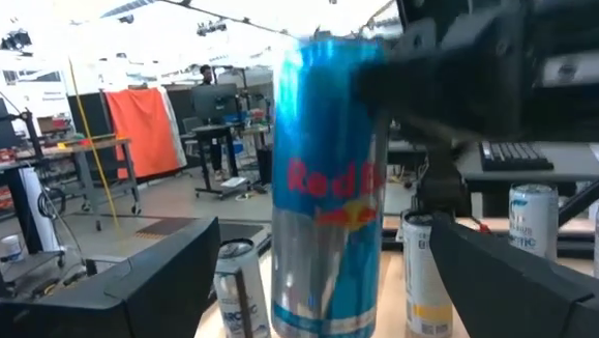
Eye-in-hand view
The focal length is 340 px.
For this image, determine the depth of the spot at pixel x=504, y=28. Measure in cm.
14.2cm
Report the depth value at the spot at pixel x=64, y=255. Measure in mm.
3095mm
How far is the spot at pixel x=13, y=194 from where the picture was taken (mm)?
2816mm
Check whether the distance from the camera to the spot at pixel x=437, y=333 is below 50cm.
yes
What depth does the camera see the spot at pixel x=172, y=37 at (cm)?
515.1cm
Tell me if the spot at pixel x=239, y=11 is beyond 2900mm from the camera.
yes
